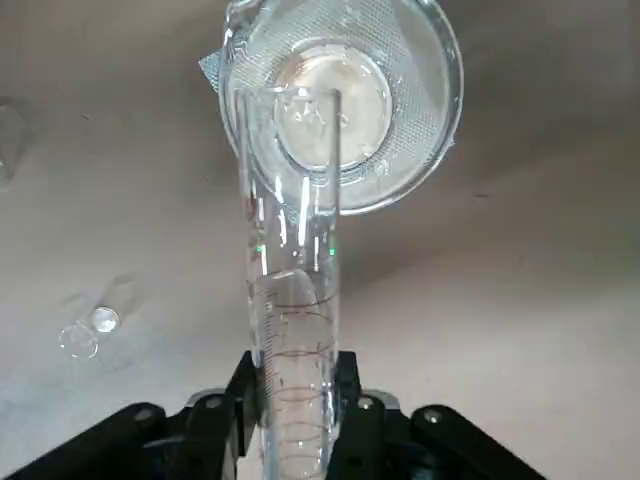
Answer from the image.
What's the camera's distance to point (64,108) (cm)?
around 37.6 cm
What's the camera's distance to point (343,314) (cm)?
around 43.7 cm
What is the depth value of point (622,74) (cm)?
around 37.3 cm
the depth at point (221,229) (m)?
around 0.409 m
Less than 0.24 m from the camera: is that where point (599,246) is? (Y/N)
N
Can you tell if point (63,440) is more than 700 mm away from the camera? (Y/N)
N
